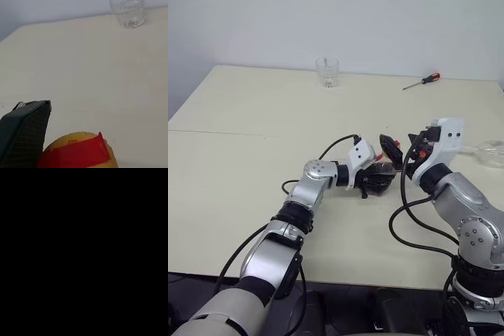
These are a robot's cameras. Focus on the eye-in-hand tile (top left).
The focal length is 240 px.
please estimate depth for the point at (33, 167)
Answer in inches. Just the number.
3.1

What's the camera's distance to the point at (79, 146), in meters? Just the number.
0.088

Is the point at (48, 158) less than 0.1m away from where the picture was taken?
Yes

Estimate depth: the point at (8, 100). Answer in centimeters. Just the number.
47.5

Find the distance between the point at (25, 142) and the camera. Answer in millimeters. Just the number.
73

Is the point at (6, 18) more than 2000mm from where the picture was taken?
No

